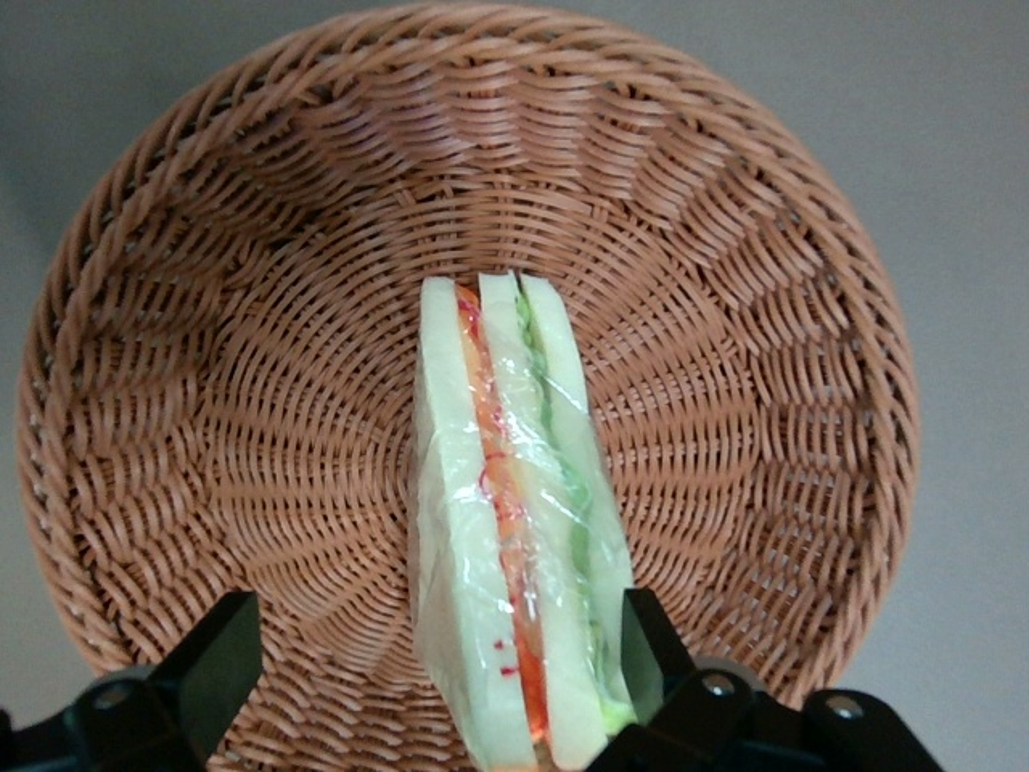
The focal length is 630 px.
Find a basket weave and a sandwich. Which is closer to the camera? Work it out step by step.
Basket weave: pixel (243, 404), depth ≈ 23.6 cm
Sandwich: pixel (515, 533), depth ≈ 16.1 cm
Compare the depths: 16.1 < 23.6
Closer to the camera: sandwich
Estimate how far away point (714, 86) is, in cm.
17.9
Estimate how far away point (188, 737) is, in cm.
11.1
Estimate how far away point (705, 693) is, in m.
0.105
